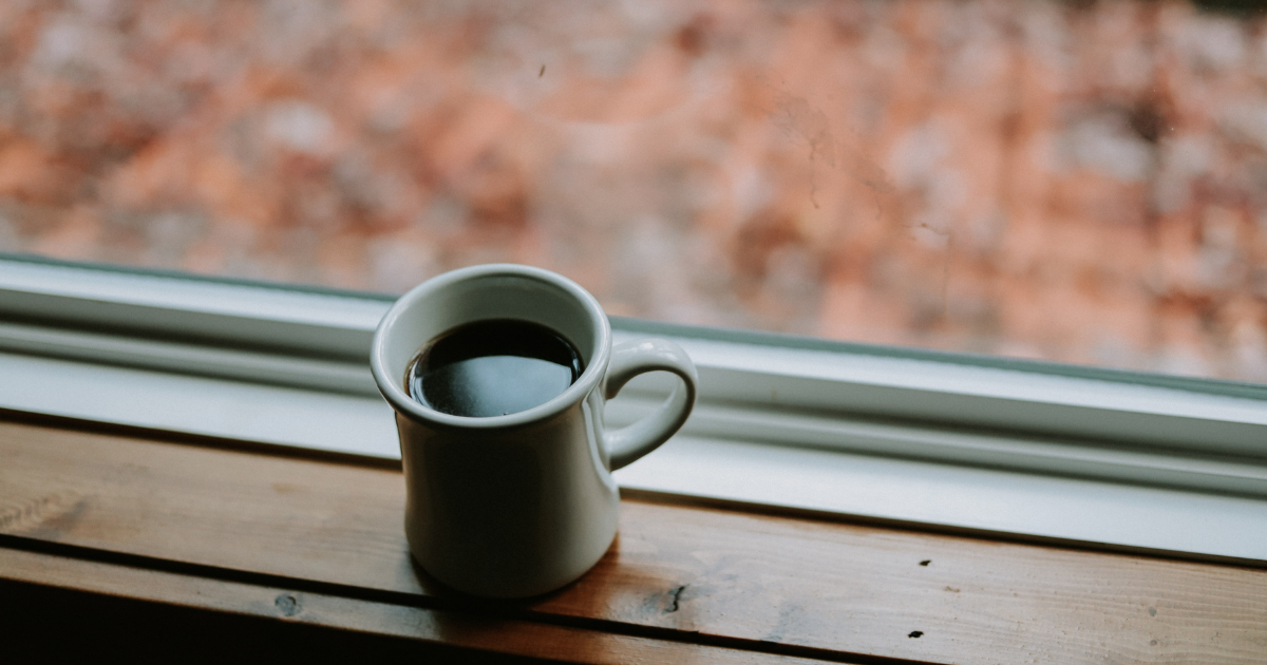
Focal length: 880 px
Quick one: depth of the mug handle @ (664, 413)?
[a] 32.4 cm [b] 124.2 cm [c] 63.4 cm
[a] 32.4 cm
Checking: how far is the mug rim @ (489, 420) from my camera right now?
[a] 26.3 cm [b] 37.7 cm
[a] 26.3 cm
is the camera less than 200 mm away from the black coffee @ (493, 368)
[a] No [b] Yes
[a] No
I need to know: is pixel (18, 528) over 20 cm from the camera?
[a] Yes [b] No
[a] Yes
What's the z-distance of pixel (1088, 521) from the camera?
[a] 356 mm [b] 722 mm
[a] 356 mm
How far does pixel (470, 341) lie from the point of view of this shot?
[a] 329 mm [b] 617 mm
[a] 329 mm
